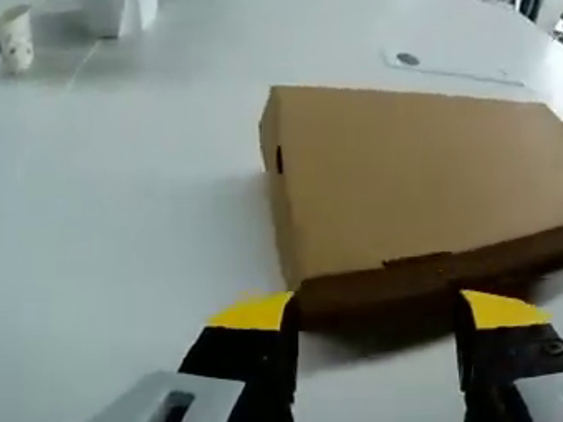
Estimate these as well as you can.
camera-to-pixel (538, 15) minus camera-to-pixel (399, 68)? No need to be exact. Around 2051mm deeper.
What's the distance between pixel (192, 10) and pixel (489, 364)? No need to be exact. My estimate is 634mm.
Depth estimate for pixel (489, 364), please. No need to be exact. Roughly 69mm.
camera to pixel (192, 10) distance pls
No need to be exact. 530mm.
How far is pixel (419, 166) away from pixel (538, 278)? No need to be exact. Roughly 189mm in a straight line.
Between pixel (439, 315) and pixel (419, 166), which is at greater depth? Probably pixel (439, 315).
